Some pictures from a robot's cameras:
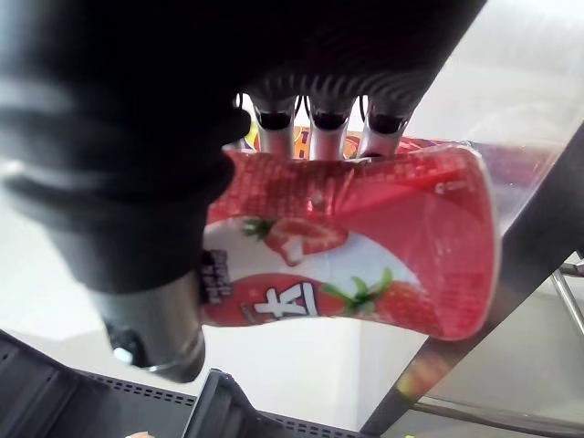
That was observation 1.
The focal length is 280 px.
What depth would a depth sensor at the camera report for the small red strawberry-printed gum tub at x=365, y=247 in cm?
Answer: 8.0 centimeters
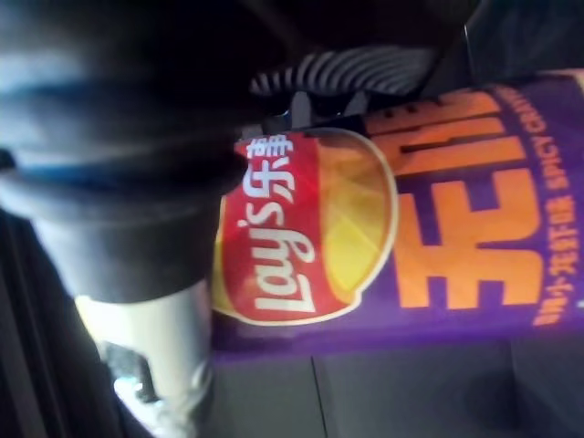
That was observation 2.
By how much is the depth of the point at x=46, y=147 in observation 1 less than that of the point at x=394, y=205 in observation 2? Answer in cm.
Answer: 3.0 centimeters
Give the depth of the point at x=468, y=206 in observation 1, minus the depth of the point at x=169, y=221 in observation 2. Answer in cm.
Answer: 2.5 centimeters
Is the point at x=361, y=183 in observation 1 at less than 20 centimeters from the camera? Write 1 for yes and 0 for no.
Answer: 1
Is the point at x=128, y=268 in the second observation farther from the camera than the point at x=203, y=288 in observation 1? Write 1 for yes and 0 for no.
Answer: 0
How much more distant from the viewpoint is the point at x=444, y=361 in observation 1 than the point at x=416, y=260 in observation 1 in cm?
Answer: 12.4 centimeters
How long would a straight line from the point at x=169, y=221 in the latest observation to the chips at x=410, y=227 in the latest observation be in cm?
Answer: 5.8 centimeters
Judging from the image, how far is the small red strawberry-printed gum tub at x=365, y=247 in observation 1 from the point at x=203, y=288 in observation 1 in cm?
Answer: 5.0 centimeters
